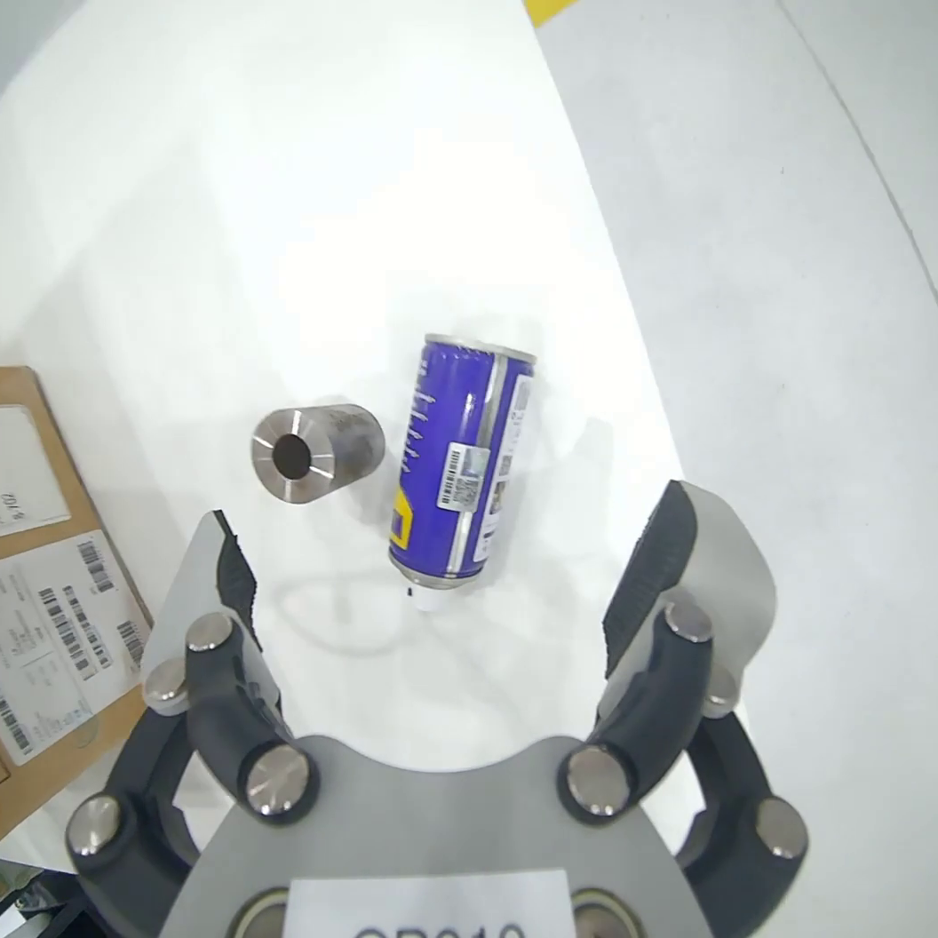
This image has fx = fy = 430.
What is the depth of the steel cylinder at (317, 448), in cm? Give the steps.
True size ≈ 3.5 cm
Endpoints: (301, 407), (334, 491)
Size in the image = √((334 − 301)² + (491 − 407)²) = 90 px
Distance from the camera = focal length × true size ÷ size in the image = 430 × 3.5 ÷ 90 = 16.7 cm
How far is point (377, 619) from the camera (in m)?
0.238
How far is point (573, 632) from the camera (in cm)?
21.2
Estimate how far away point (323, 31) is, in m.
0.178
